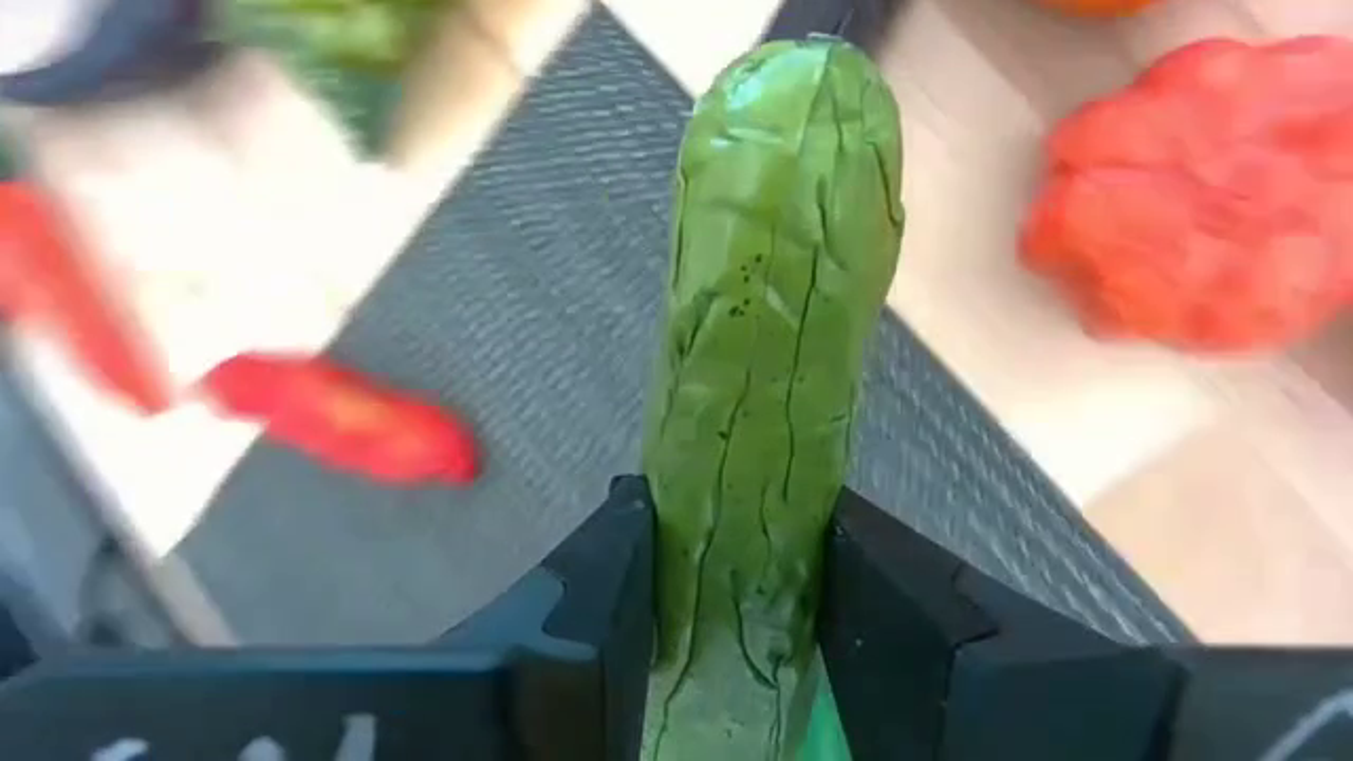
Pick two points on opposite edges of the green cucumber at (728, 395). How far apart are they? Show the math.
Physical size: about 2.6 cm
Edge pixels: (651, 388), (858, 409)
Apparent size = sqrt((858 - 651)^2 + (409 - 388)^2) = 208 px
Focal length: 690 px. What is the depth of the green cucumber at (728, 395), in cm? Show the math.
Distance = focal length * physical size / apparent size = 690 * 2.6 / 208 = 8.6 cm
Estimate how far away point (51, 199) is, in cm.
37.0
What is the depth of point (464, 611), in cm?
30.2
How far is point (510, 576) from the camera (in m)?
0.292
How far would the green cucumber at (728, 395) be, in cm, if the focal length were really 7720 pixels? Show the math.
Distance = focal length * physical size / apparent size = 7720 * 2.6 / 208 = 96.5 cm
